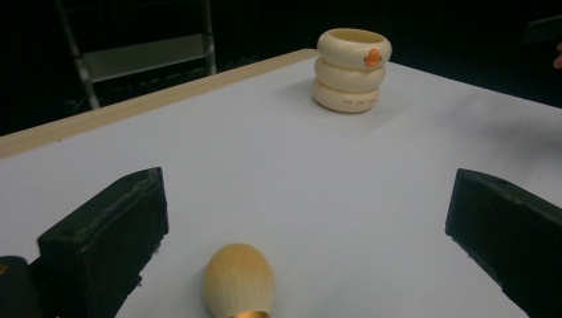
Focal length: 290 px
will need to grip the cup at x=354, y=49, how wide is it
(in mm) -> 100
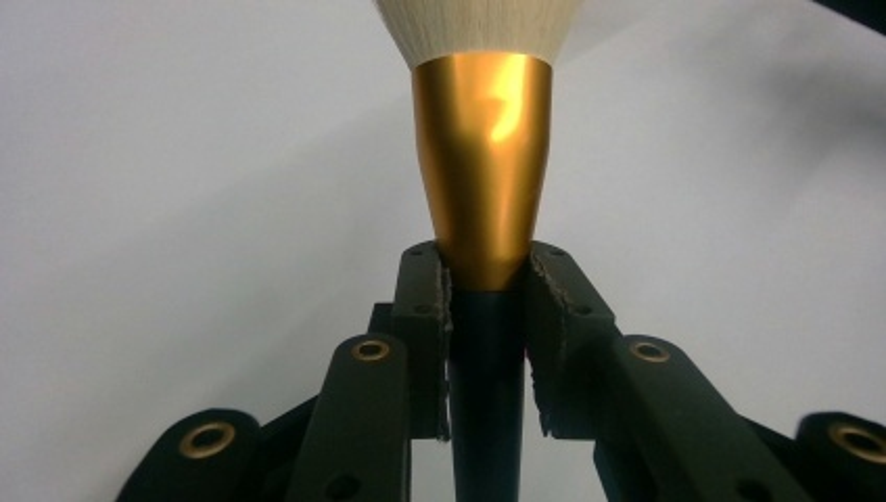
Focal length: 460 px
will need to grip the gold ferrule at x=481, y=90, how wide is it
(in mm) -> 21
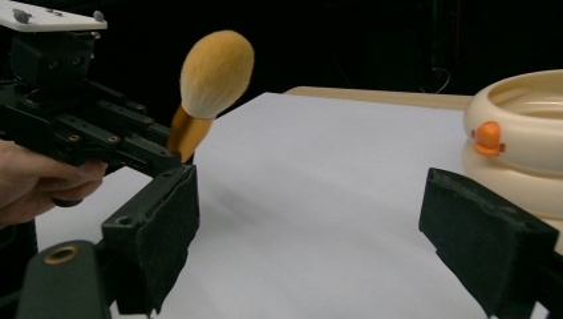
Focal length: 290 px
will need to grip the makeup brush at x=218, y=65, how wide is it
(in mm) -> 33
